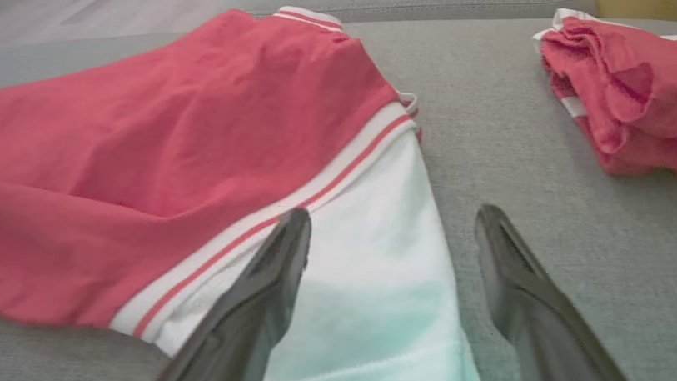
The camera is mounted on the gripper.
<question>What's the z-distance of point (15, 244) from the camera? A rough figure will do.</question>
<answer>About 190 mm.</answer>
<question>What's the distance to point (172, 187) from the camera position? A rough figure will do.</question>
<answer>About 195 mm.</answer>
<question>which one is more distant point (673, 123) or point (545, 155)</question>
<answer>Point (545, 155).</answer>
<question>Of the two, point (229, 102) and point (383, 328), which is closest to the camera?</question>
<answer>Point (383, 328).</answer>
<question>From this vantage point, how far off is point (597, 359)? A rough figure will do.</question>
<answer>About 61 mm.</answer>
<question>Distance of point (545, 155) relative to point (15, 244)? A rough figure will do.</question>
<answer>About 258 mm.</answer>
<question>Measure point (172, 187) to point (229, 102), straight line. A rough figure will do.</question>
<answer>About 48 mm.</answer>
